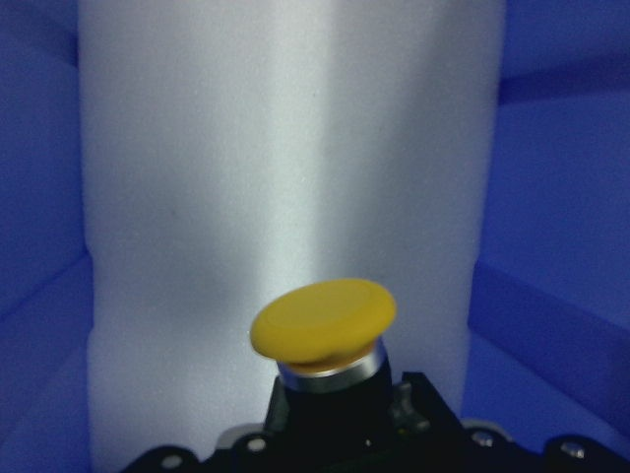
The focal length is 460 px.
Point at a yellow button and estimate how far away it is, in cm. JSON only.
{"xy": [322, 324], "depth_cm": 12.8}
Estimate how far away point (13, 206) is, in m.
0.131
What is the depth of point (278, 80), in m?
0.190
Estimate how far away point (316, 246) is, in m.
0.207
